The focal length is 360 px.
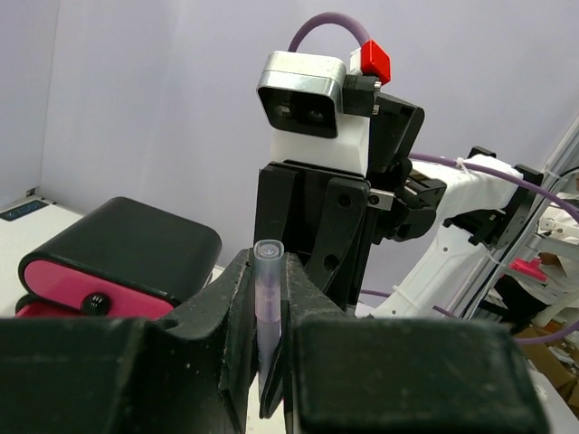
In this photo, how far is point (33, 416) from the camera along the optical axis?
3.0 centimetres

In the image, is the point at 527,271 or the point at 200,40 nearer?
the point at 200,40

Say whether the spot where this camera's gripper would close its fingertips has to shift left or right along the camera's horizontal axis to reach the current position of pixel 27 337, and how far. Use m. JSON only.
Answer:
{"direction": "left", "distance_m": 0.019}

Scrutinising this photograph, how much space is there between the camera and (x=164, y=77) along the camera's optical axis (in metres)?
0.727

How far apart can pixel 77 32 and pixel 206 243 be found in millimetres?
551

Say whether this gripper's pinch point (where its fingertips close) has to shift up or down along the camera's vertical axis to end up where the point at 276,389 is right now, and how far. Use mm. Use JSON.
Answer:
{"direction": "down", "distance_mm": 63}

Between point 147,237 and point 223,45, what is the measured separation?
0.426 m

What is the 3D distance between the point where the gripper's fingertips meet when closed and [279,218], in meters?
0.051

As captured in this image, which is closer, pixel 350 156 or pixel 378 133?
pixel 350 156

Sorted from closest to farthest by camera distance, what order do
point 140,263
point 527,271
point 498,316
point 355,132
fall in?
point 355,132 < point 140,263 < point 498,316 < point 527,271

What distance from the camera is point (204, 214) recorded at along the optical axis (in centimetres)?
83.0

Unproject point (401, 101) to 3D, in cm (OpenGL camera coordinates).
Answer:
(8.5, 8.5, -25.4)

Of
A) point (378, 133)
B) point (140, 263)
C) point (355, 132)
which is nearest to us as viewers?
point (355, 132)

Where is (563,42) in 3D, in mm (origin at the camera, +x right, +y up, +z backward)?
(492, 312, -618)

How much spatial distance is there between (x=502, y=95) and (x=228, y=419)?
77.2 centimetres

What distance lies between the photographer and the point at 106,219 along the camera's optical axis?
0.485 metres

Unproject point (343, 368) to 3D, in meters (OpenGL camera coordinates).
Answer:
(0.005, -0.013, -0.032)

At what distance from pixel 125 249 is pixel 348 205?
1.137 ft

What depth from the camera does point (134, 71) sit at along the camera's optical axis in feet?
2.394

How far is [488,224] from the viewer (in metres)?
0.478

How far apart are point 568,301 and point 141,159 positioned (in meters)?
1.826

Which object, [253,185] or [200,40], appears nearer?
[200,40]

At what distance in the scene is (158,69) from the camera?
0.722 m

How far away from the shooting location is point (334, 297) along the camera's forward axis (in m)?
0.211

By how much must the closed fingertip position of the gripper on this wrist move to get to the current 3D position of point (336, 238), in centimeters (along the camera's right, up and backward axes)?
(3.4, 0.7, -3.8)

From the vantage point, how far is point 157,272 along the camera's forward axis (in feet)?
1.391

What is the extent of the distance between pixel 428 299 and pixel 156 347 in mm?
535
